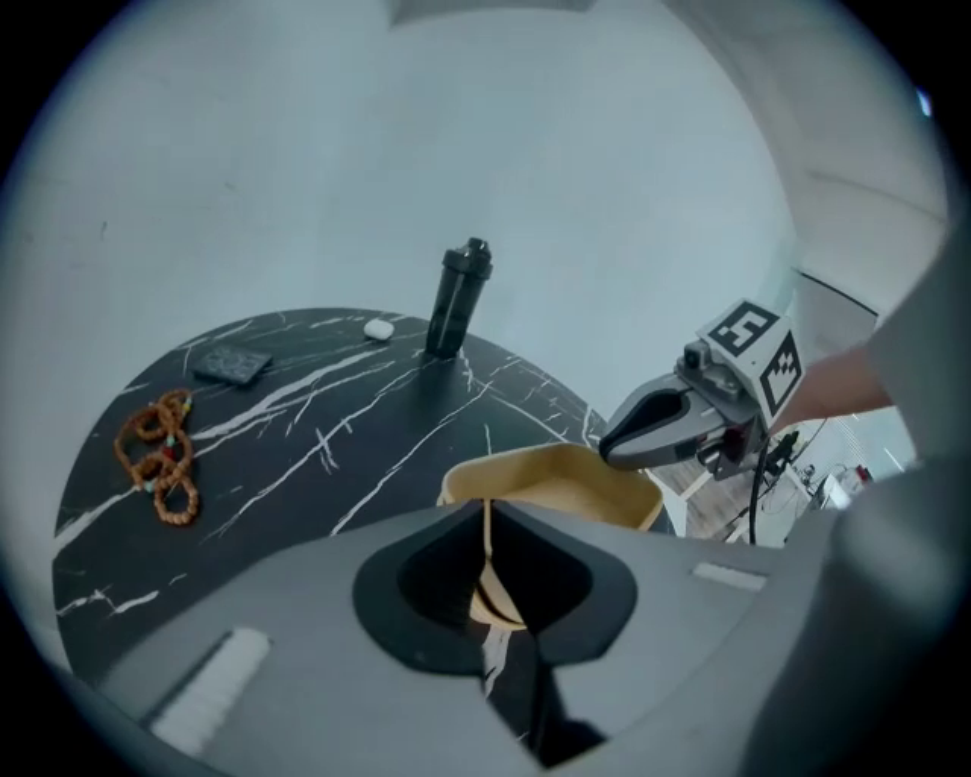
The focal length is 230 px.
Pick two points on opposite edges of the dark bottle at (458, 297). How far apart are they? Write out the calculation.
Real span ≈ 6.9 cm
Opposite edges: (437, 293), (476, 301)
Apparent span = √((476 - 437)² + (301 - 293)²) = 40 px
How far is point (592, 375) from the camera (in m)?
1.071
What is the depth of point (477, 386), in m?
0.389
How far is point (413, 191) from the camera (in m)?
0.546
